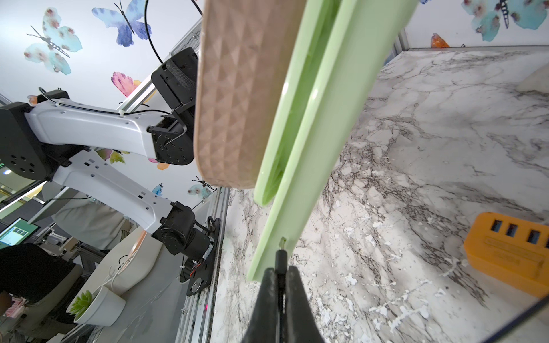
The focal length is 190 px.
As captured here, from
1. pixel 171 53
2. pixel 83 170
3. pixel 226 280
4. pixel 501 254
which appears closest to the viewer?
pixel 501 254

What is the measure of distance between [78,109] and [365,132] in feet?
1.708

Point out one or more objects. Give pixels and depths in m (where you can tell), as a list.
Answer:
- small port (282, 240): 0.109 m
- orange power strip (511, 252)
- thin black plug (280, 257): 0.089 m

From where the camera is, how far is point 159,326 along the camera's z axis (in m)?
0.446

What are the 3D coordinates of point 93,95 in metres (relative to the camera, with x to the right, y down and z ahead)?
(-0.560, -0.214, 0.588)

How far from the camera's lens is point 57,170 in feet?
1.062

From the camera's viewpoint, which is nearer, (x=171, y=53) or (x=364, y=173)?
(x=364, y=173)

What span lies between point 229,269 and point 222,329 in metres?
0.106

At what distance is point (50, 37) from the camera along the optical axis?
1.702 feet

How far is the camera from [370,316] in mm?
223

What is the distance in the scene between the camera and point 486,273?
178 millimetres

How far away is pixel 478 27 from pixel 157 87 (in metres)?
0.632

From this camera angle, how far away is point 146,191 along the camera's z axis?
0.418 metres

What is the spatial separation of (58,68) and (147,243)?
0.557m

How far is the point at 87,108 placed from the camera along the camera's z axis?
28.0 centimetres

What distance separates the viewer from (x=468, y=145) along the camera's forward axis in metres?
0.281

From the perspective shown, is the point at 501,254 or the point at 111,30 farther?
the point at 111,30

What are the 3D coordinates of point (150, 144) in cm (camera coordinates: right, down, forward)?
(-18.5, -3.6, 28.4)
